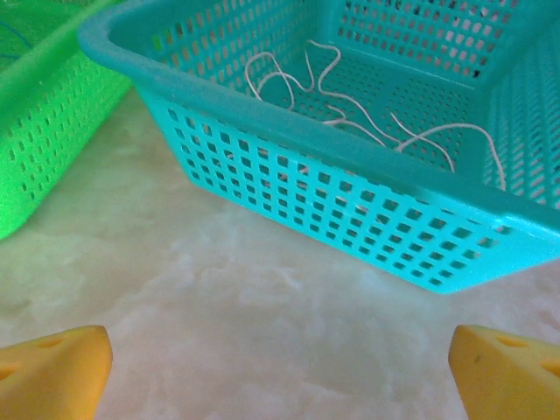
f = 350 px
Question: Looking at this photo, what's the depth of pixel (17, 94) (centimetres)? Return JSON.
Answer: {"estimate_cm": 14.5}

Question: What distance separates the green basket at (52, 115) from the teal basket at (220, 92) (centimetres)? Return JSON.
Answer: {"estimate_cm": 11.7}

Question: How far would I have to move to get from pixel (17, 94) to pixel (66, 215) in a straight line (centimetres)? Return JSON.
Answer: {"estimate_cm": 9.2}

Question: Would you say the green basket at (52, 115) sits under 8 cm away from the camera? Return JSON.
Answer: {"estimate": false}

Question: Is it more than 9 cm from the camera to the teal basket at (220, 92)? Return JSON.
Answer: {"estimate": true}

